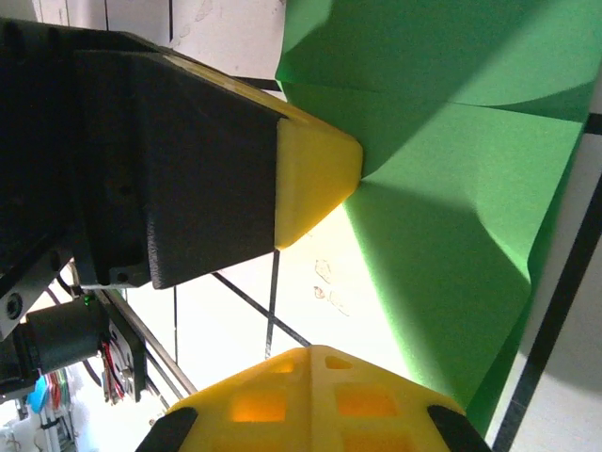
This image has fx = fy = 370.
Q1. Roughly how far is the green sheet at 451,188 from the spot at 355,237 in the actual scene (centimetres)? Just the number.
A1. 3.8

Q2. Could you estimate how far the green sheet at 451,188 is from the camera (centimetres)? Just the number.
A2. 10.0

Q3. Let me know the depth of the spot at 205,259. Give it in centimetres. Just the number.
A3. 9.7

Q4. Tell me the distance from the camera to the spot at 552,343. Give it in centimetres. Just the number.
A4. 8.8

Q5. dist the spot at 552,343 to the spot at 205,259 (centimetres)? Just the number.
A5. 8.8

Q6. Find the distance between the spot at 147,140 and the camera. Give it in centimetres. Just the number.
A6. 8.0

